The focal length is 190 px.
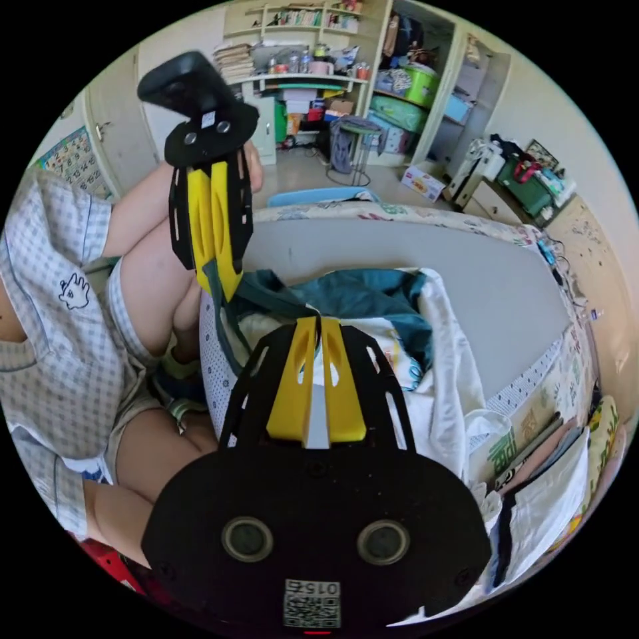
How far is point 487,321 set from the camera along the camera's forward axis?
37.5 centimetres

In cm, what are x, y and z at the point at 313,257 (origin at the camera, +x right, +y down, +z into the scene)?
(-1.8, -14.6, 38.8)

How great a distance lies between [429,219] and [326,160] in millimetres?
1819

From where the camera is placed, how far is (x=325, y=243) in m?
0.406

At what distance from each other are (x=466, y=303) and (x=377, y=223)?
30.9cm

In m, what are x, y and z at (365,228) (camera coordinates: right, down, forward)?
(0.112, -0.249, 0.441)

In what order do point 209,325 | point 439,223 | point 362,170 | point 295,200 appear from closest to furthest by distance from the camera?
1. point 209,325
2. point 439,223
3. point 295,200
4. point 362,170

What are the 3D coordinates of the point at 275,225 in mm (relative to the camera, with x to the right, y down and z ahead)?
(-113, -247, 418)

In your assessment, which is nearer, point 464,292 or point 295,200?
point 464,292

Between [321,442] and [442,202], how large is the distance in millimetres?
2394

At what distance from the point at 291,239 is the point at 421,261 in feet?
1.039

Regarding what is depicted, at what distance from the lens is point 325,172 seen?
60.82 inches

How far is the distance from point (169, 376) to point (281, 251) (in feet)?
1.733

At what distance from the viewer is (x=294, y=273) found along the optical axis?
0.369 meters

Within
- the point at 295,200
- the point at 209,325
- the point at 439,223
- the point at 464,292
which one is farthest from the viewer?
the point at 295,200

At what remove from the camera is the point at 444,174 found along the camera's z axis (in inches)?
70.53

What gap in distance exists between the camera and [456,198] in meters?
1.417

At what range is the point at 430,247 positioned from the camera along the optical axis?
44.3 centimetres

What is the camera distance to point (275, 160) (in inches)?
61.52

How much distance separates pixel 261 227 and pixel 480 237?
0.788 metres

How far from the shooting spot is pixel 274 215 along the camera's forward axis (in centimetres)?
43.9

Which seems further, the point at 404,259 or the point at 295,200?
the point at 295,200

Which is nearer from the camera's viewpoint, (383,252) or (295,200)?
(383,252)
